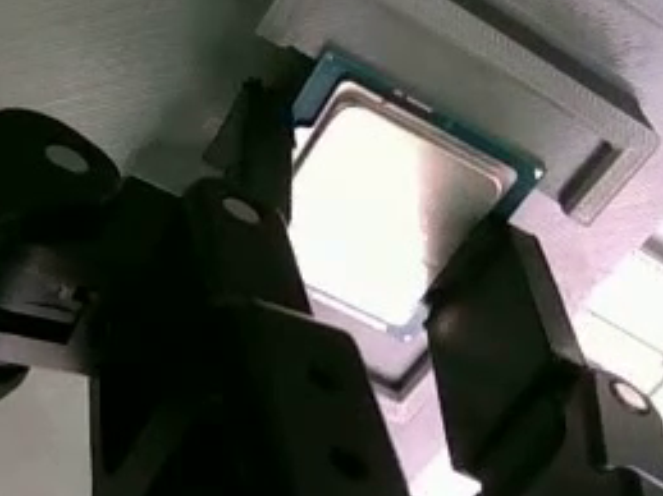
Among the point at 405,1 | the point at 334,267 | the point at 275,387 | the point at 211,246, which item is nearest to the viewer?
the point at 275,387

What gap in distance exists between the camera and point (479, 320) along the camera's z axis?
5.84 inches

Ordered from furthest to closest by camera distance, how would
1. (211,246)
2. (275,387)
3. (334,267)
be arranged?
(334,267) > (211,246) > (275,387)

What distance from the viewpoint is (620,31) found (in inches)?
5.92

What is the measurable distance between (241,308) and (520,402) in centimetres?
5.1

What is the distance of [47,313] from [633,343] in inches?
4.76

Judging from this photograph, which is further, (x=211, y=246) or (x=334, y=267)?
(x=334, y=267)

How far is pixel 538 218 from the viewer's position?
0.543 feet

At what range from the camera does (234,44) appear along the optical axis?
15.1cm

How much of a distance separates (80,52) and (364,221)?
0.050m

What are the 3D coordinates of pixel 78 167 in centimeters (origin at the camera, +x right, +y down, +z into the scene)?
(-2.8, -0.9, 11.3)

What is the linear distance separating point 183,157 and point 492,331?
56 millimetres

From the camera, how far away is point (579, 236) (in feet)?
0.554

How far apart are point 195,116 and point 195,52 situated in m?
0.011

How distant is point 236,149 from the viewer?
138 mm

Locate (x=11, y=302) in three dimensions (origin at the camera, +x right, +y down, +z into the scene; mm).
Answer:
(-35, 6, 108)

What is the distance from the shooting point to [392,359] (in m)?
0.172

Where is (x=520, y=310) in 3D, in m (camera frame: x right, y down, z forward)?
(0.026, 0.009, 0.138)

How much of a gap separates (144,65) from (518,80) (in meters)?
0.055

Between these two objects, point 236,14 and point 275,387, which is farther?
point 236,14

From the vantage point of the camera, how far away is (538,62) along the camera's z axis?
0.143m

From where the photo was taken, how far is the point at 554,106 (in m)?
0.147
